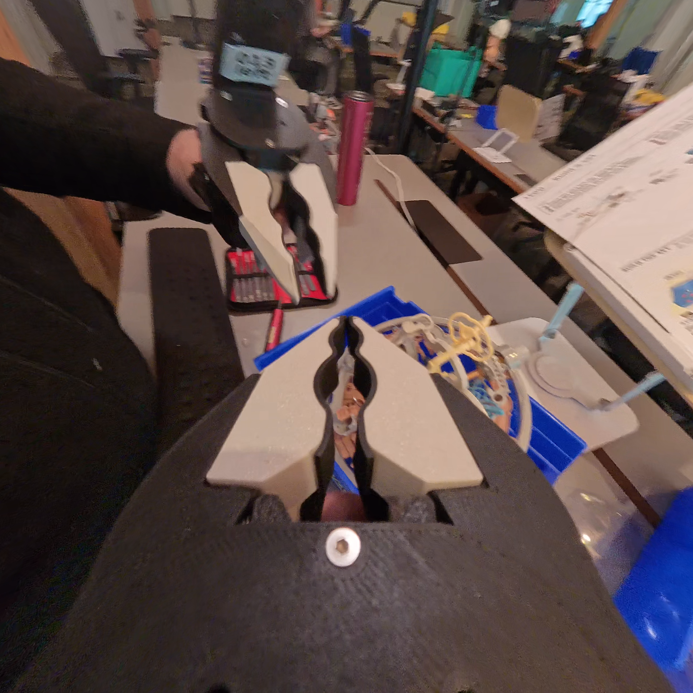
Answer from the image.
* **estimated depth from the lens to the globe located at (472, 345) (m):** 0.257
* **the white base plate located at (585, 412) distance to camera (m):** 0.433
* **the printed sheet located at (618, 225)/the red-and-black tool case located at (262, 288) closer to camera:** printed sheet
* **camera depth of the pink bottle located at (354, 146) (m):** 0.603
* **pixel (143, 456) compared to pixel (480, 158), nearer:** pixel (143, 456)
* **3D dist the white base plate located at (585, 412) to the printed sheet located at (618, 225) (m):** 0.260
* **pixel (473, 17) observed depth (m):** 4.967
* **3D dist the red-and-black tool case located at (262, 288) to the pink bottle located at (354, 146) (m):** 0.372
